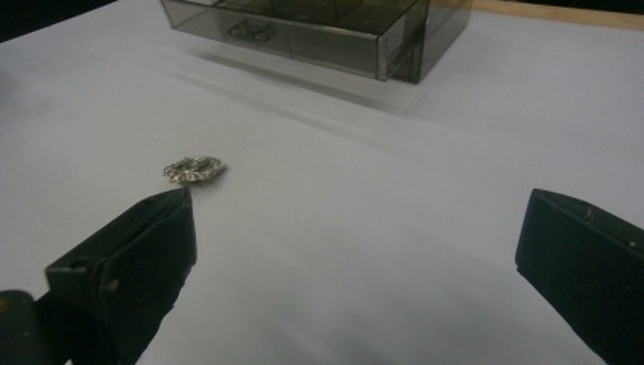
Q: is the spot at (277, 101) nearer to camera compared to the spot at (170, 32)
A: Yes
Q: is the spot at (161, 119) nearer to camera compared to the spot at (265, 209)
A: No
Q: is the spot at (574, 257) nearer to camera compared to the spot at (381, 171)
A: Yes
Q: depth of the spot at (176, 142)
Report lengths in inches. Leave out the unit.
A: 9.8
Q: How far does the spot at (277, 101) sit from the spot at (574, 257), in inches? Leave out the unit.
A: 9.4
